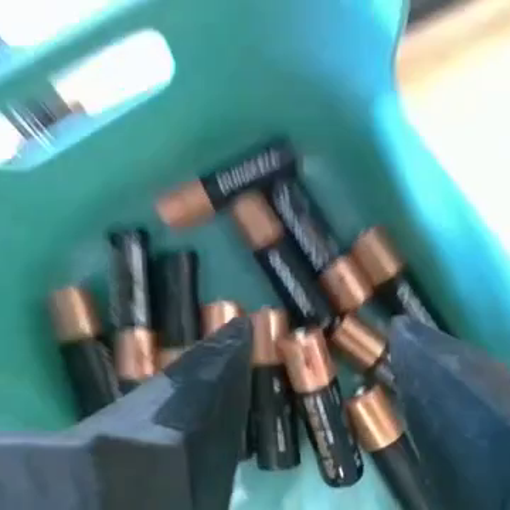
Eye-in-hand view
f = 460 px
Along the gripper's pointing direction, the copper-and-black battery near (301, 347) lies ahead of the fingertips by 2.5 cm.
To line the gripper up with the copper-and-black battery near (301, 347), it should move 0.6 cm left and 1.7 cm down.
